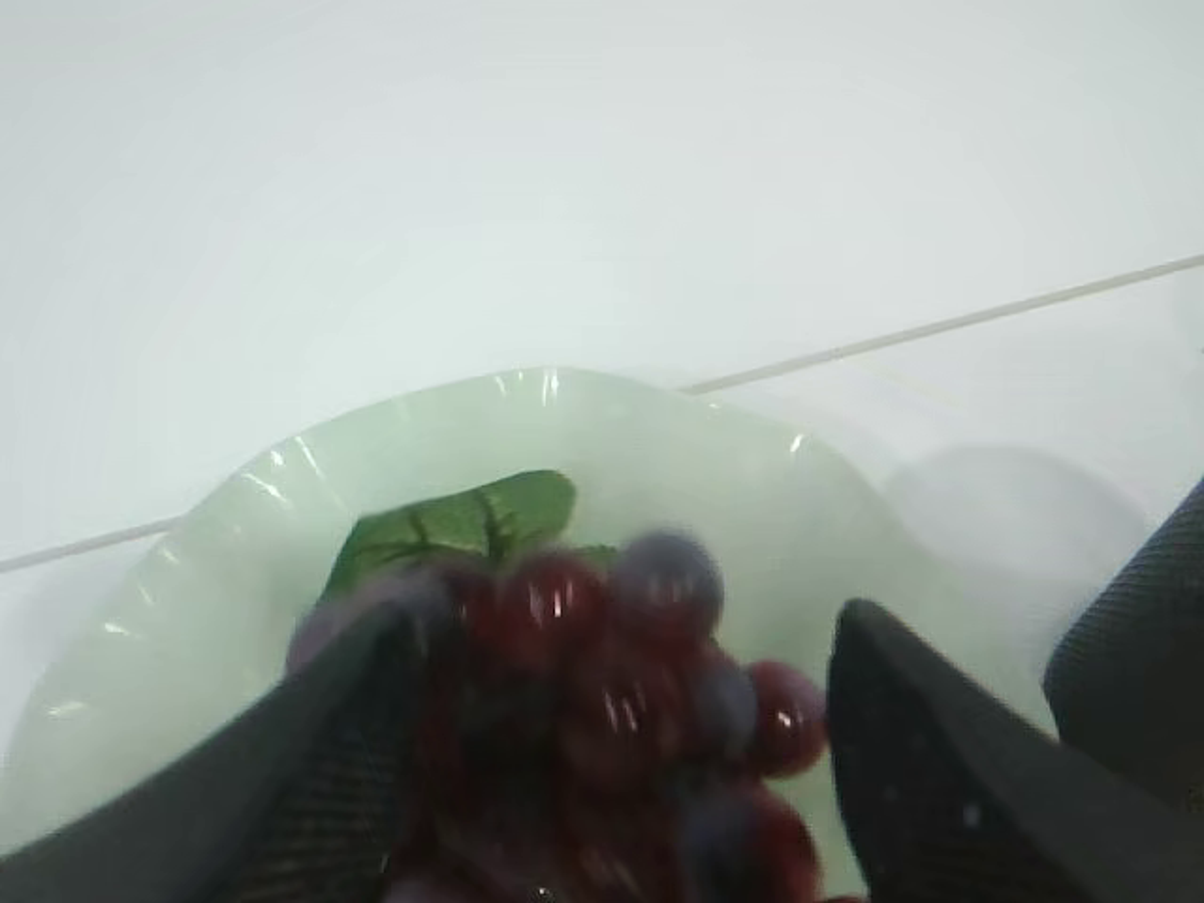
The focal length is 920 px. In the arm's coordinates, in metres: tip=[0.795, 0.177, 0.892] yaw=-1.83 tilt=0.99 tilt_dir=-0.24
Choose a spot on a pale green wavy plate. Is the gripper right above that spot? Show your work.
Pale green wavy plate: at (247, 510)
Spot straight below the gripper: (628, 862)
Offset right in the image ≈ -0.091 m
Offset up in the image ≈ 0.068 m
Image right, in the arm's axes = (cos(yaw), sin(yaw)) = (cos(-1.83), sin(-1.83)) = (-0.256, -0.967)
Image up, in the arm's axes = (-sin(yaw), cos(yaw)) = (0.967, -0.256)
Move = offset right * image right + offset up * image up = -0.091 * (-0.256, -0.967) + 0.068 * (0.967, -0.256) = (0.089, 0.071) m
New position = tip + move = (0.795, 0.177) + (0.089, 0.071) = (0.884, 0.248) m
Distance to move = sqrt(0.089^2 + 0.071^2) = 0.114 m
Lined up (within 0.02 m)? 0.114 >= 0.02, so no
